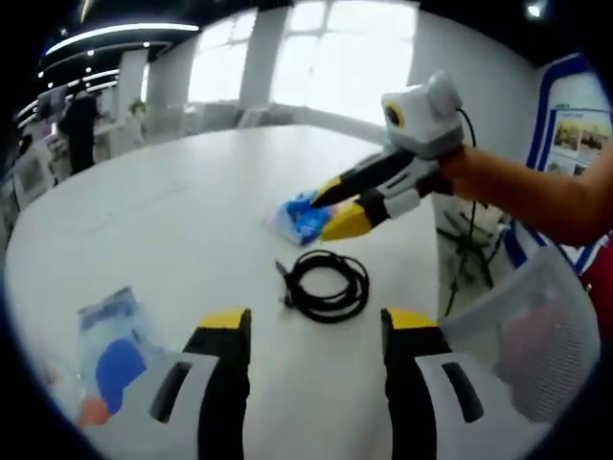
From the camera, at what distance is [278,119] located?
2523mm

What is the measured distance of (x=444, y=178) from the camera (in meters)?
0.174

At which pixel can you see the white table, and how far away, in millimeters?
[172,220], 307 millimeters

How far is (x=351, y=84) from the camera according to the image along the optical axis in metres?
1.939

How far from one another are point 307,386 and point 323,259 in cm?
17.9

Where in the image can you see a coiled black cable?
(328, 285)

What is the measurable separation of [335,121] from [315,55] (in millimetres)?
990

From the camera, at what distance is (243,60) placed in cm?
232.1

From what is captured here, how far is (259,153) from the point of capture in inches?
28.59

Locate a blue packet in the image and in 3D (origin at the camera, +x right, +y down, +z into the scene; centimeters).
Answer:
(299,215), at (-2.7, -1.7, 36.2)

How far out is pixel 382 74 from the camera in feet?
5.630

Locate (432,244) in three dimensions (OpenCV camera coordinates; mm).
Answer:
(267, 45, 405)

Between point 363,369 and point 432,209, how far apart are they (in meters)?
0.580

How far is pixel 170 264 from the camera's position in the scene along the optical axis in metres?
0.230

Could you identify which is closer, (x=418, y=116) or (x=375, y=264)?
(x=418, y=116)

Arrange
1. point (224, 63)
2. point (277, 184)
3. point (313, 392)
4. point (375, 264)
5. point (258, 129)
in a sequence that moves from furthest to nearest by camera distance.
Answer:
point (224, 63), point (258, 129), point (277, 184), point (375, 264), point (313, 392)

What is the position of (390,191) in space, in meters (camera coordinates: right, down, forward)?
(0.069, -0.031, 0.176)

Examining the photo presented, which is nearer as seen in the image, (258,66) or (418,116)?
(418,116)

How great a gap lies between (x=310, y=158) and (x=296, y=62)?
230.2cm

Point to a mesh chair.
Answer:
(526, 346)

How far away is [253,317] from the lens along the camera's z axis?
0.668 ft
